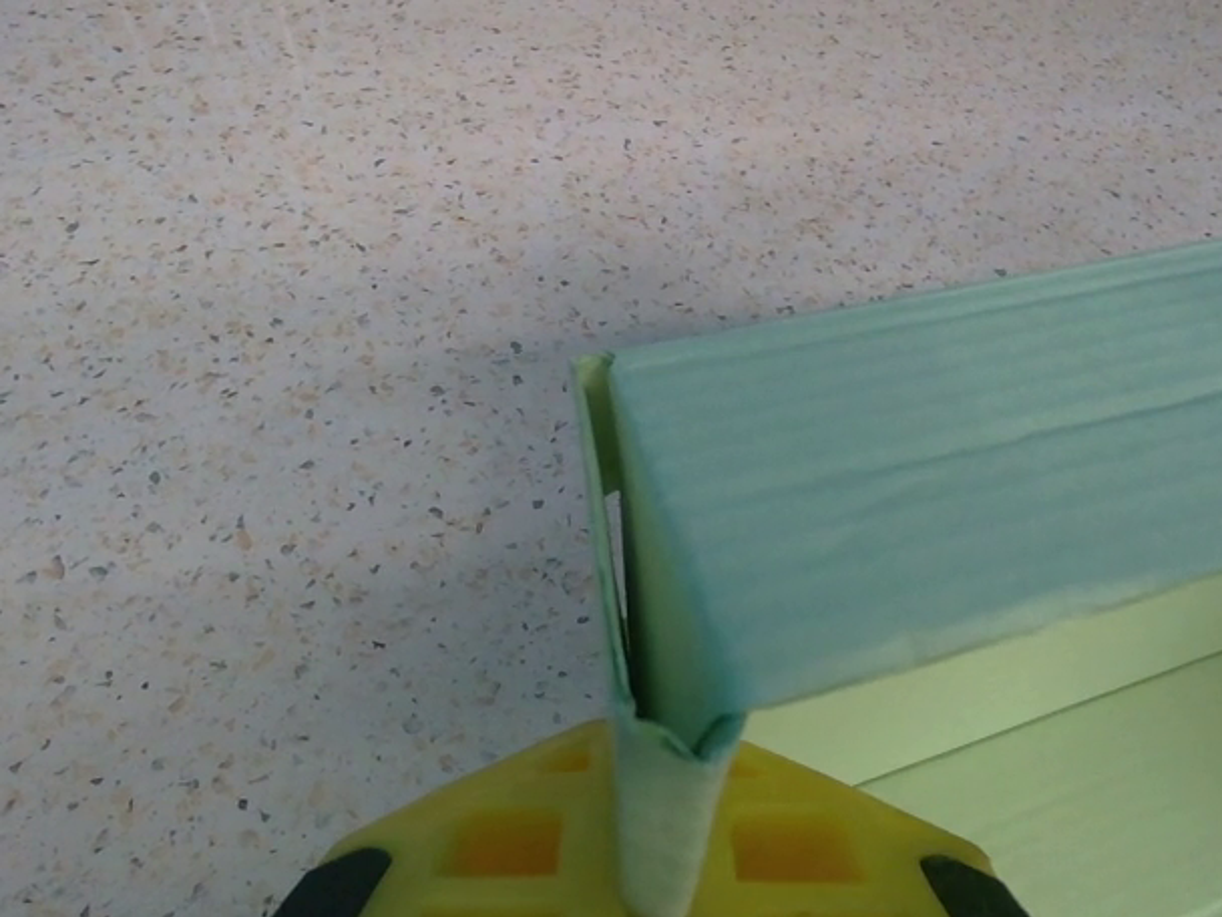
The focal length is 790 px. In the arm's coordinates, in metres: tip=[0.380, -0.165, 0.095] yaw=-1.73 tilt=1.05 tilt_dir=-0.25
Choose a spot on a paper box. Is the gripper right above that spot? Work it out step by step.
Paper box: at (947, 503)
Where the gripper would land: (653, 769)
Error right in the image ≈ 0.016 m
Error up in the image ≈ 0.010 m
Image right, in the arm's axes = (cos(yaw), sin(yaw)) = (cos(-1.73), sin(-1.73)) = (-0.159, -0.987)
Image up, in the arm's axes = (-sin(yaw), cos(yaw)) = (0.987, -0.159)
Move = error right × image right + error up × image up = 0.016 × (-0.159, -0.987) + 0.010 × (0.987, -0.159) = (0.007, -0.017) m
Target = tip + move = (0.380, -0.165) + (0.007, -0.017) = (0.387, -0.182) m
Distance to move = √(0.007² + (-0.017)²) = 0.018 m
Lined up (within 0.02 m)? 0.018 < 0.02, so yes
